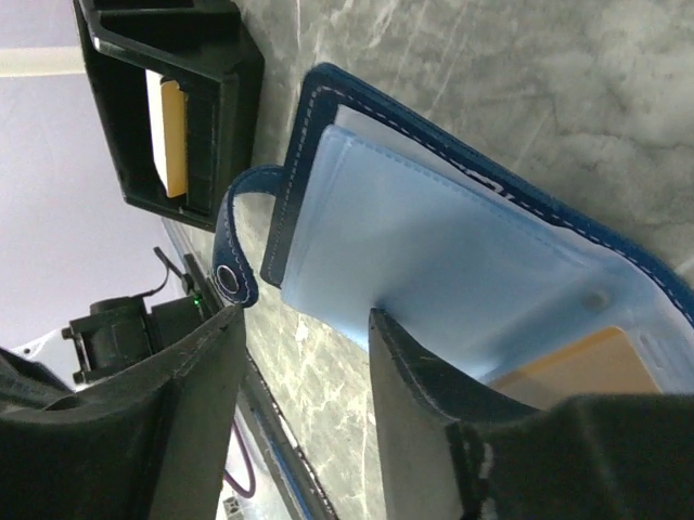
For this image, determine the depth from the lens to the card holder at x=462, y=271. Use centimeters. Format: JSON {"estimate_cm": 11.3}
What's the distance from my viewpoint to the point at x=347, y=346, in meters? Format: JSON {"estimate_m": 0.239}
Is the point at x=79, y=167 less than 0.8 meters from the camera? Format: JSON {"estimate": true}
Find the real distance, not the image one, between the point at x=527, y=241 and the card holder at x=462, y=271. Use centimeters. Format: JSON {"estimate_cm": 1.8}
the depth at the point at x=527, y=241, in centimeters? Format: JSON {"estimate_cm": 10.0}
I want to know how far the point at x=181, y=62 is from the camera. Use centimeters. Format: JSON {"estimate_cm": 20.8}
